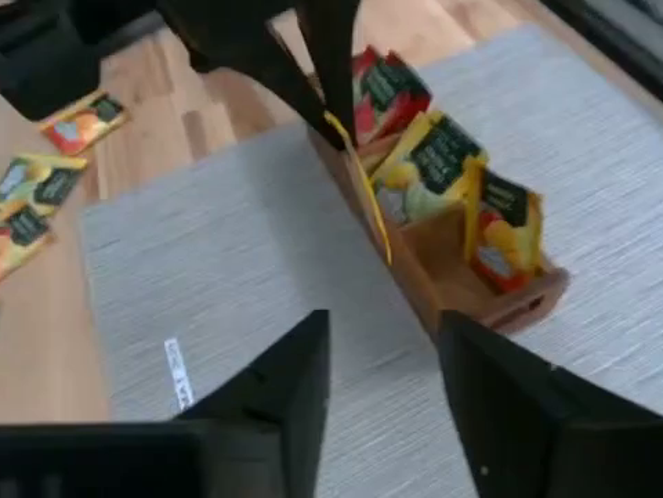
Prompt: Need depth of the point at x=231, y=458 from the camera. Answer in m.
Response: The point at x=231, y=458 sits about 0.041 meters away.

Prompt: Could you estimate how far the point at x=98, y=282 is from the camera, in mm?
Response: The point at x=98, y=282 sits about 360 millimeters away.

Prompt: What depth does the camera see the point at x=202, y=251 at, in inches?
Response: Its depth is about 14.3 inches.

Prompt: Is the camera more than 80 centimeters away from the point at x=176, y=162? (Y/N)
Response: N.

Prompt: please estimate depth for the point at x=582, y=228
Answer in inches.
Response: Close to 12.9 inches.

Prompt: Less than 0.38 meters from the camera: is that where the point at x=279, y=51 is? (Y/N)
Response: Y.

